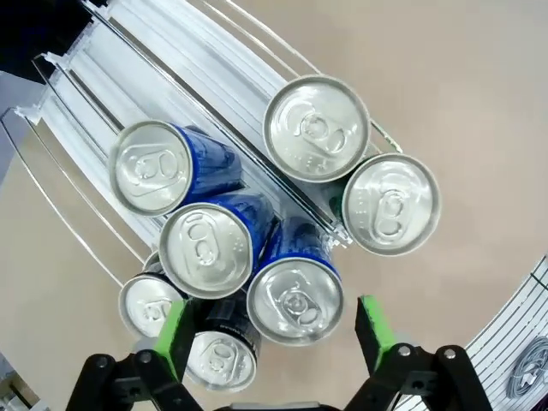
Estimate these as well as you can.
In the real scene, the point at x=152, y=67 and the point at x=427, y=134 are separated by 29 cm, point to point.
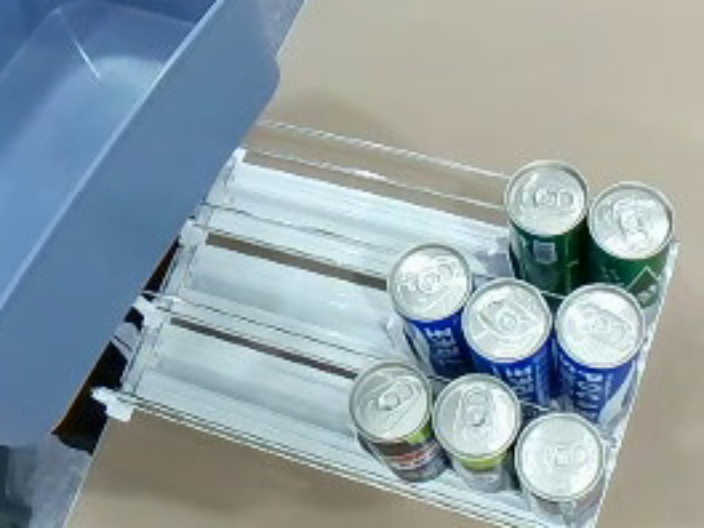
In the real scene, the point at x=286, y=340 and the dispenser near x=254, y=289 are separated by 5 cm, point to point.
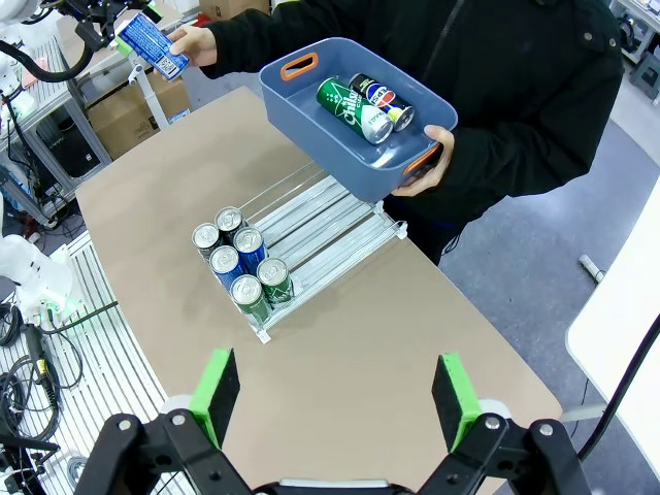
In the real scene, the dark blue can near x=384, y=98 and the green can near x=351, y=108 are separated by 6 cm, point to point.
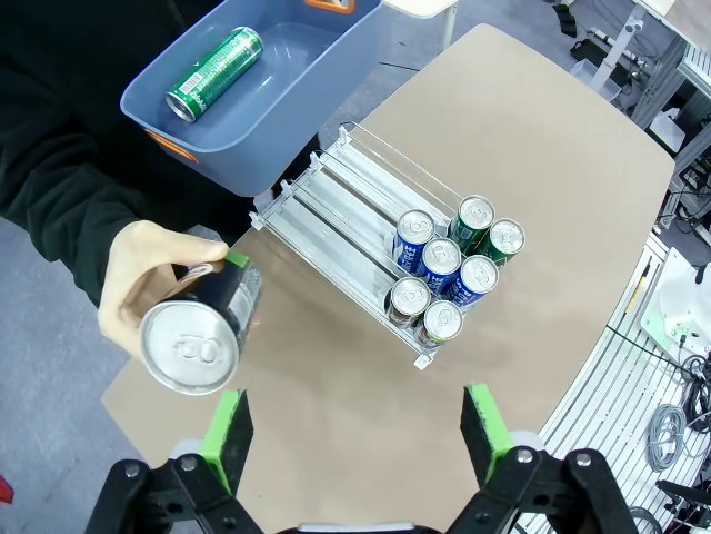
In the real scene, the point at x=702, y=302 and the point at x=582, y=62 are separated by 187 cm, point to point.
